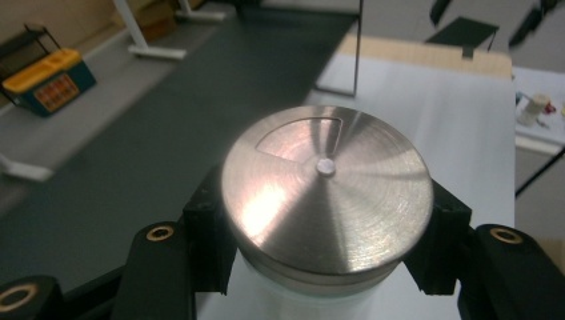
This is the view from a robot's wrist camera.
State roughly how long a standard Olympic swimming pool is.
A standard Olympic swimming pool is 50 metres long.
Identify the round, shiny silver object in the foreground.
It is a brushed metal lid on top of a container.
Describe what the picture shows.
A container with a round brushed metal lid is between black gripper fingers, with a white table, a dark floor strip and a yellow and teal box blurred in the background.
nearer the camera? the point at (67, 18) or the point at (407, 106)
point at (407, 106)
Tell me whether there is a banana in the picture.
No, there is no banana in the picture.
From the camera's point of view, which is nearer: the point at (12, 160) or the lid at (327, 196)?
lid at (327, 196)
